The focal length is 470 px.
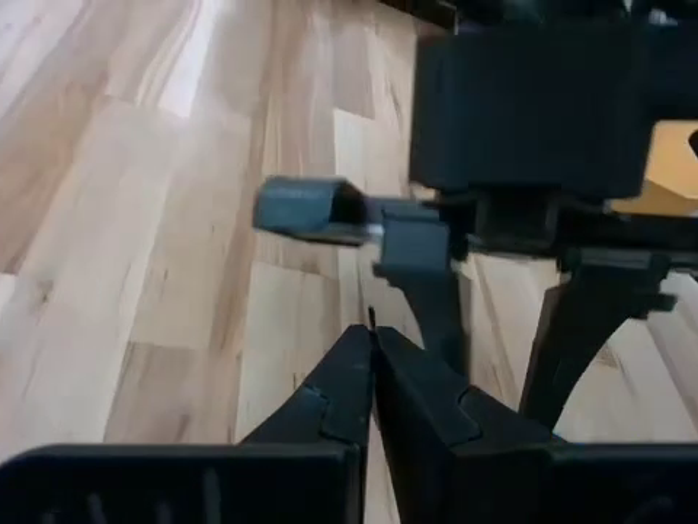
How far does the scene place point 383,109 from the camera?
34.5 cm

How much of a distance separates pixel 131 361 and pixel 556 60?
6.44 inches

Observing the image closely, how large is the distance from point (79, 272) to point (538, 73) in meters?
0.174

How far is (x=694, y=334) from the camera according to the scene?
0.335 m

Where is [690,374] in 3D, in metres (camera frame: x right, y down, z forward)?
(0.216, 0.072, 0.305)

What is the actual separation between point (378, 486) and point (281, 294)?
0.090 meters

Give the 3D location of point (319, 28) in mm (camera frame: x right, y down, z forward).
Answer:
(-25, -188, 379)

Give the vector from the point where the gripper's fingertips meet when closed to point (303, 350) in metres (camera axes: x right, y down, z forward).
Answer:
(-0.026, 0.018, 0.093)

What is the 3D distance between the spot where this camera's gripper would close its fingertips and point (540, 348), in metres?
0.071

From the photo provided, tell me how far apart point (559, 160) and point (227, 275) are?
14.7 centimetres

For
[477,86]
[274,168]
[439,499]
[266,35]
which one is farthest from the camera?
[266,35]

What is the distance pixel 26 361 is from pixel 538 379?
0.564 feet

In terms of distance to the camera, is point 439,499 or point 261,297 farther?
point 261,297

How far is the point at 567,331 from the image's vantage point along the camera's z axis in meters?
0.148

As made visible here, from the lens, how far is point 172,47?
0.289 metres

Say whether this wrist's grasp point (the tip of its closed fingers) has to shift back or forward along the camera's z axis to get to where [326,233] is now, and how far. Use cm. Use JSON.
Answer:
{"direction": "forward", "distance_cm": 5.6}

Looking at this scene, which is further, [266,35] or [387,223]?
[266,35]

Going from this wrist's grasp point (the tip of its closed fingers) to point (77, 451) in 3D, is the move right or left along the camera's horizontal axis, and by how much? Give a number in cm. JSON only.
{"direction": "left", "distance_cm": 2.6}

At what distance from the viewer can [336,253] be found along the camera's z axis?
24.4cm

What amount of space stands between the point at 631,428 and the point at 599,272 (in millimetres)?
163

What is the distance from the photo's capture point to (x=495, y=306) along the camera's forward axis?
26.9 cm

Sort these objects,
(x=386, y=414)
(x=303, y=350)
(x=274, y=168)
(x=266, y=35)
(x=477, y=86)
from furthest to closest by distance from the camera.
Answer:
(x=266, y=35)
(x=274, y=168)
(x=303, y=350)
(x=477, y=86)
(x=386, y=414)

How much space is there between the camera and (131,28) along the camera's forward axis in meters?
0.284

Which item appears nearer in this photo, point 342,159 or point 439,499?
point 439,499

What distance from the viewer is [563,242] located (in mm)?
153

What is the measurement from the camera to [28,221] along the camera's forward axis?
0.610ft

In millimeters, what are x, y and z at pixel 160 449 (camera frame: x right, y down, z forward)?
(-14, 14, 34)
